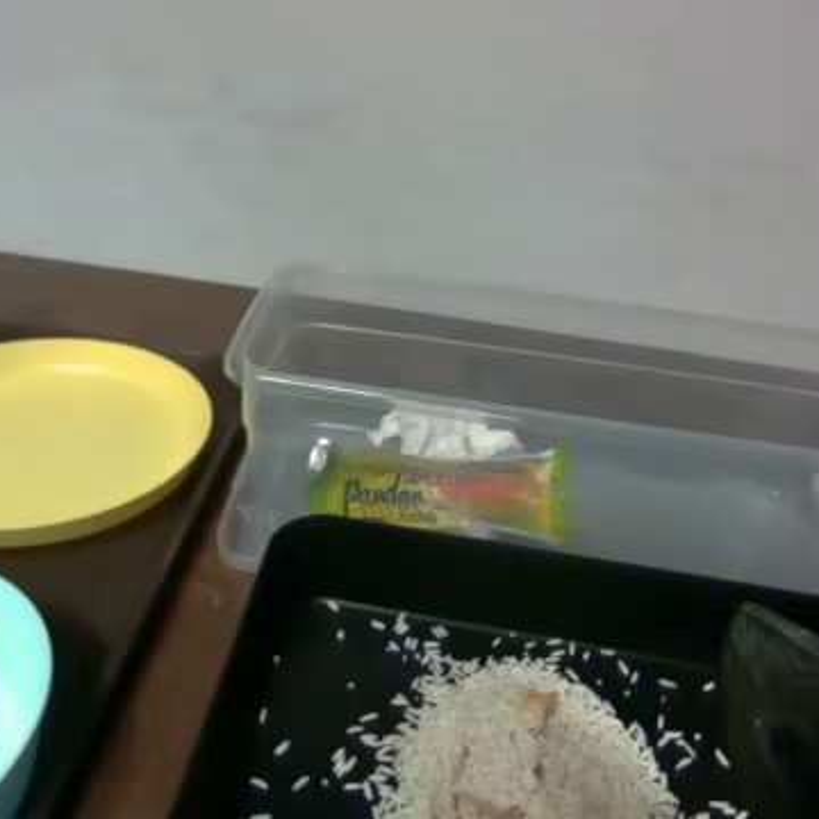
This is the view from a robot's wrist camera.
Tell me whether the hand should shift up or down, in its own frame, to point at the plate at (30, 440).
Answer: Down
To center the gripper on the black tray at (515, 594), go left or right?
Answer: Right
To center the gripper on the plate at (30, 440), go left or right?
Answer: Left
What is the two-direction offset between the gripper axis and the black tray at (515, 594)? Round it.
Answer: Right by 7 centimetres, down by 13 centimetres
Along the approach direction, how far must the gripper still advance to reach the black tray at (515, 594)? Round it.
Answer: 17 centimetres
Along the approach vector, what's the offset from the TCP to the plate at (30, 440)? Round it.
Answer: 28 centimetres
